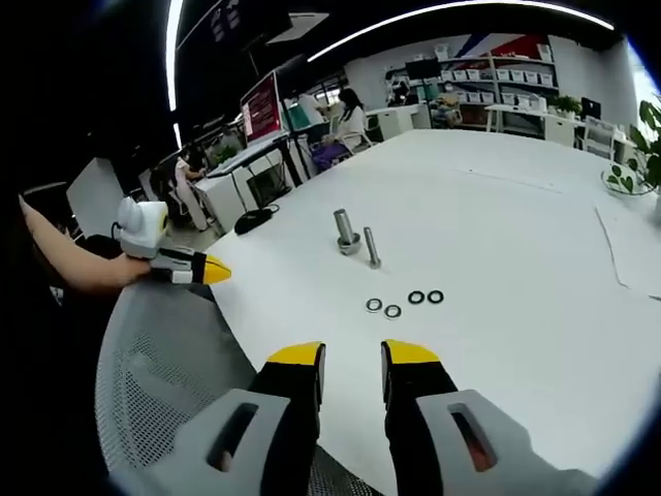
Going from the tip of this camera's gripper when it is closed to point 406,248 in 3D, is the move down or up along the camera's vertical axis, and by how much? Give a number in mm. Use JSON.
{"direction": "up", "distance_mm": 53}

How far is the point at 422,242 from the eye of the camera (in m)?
0.304

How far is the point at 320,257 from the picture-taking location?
1.133 ft

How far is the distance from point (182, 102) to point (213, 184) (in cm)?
371.7

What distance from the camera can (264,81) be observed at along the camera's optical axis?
1.923 feet

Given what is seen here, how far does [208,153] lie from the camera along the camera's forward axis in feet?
10.156

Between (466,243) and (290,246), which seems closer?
(466,243)

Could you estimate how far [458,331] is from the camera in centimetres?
18.2

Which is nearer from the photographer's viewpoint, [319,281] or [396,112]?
[319,281]

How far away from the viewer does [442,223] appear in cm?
32.3

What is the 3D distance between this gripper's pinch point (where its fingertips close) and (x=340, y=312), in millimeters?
122

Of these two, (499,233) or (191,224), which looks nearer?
(499,233)

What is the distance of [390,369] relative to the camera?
7.9cm

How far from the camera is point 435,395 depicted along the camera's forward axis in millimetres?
57

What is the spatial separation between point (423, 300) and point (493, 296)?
0.082m

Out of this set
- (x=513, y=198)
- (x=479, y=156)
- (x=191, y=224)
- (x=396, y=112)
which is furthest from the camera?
(x=191, y=224)

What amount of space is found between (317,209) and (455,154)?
459 millimetres

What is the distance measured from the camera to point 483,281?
8.47 inches

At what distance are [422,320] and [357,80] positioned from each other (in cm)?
606.1

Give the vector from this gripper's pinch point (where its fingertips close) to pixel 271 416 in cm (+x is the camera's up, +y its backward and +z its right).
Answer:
(0.3, 7.8, -3.3)

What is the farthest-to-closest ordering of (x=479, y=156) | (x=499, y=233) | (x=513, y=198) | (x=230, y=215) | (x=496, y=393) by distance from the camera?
(x=230, y=215) > (x=479, y=156) > (x=513, y=198) > (x=499, y=233) > (x=496, y=393)

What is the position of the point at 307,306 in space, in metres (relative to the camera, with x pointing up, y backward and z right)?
(-0.076, -0.269, -0.045)

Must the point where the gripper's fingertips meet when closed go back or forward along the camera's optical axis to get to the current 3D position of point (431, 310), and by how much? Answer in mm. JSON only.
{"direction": "forward", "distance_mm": 85}

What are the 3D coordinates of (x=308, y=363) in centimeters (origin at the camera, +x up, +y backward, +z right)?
(-4.9, -8.2, -1.4)

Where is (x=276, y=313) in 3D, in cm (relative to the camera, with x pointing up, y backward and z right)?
(-9.0, -27.4, -8.9)

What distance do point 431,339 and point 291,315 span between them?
0.555 ft

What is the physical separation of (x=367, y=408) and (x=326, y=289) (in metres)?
0.164
